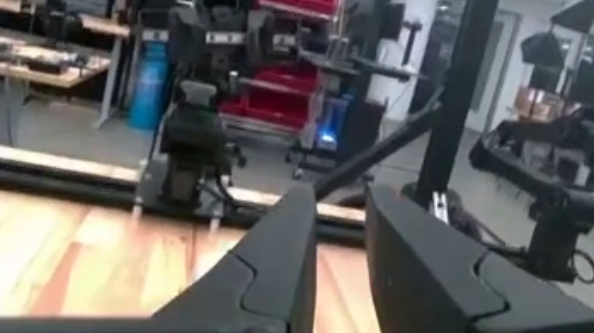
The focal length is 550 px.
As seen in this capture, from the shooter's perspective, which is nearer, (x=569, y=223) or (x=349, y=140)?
(x=569, y=223)

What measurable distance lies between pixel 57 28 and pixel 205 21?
3.359 metres

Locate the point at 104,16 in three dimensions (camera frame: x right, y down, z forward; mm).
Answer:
(-1602, -1254, 4478)

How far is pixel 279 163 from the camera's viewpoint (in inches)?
168.18

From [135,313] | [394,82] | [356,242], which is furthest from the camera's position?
[394,82]

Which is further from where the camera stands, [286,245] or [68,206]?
[68,206]

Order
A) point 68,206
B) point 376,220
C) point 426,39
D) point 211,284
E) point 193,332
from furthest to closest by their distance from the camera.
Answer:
point 426,39
point 68,206
point 376,220
point 211,284
point 193,332

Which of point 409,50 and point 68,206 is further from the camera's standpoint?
point 409,50

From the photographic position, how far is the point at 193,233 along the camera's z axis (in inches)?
29.77

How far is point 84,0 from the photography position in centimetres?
445.1

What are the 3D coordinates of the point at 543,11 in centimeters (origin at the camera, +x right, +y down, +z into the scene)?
(228.7, -144.1, 499.4)

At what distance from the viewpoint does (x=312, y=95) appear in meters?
4.418

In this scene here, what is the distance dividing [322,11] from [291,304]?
15.205ft

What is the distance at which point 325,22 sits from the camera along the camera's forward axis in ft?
14.763

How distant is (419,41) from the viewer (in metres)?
4.520

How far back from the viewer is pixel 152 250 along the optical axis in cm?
67.7

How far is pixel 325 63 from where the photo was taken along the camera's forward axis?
14.134ft

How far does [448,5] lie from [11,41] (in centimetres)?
383.1

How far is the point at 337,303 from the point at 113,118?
4.127 meters

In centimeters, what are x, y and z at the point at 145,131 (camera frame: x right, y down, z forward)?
(-118.5, -27.7, 429.9)

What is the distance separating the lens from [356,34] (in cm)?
439.9

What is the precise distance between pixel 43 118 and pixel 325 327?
13.081 ft

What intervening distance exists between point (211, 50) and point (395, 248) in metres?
0.559
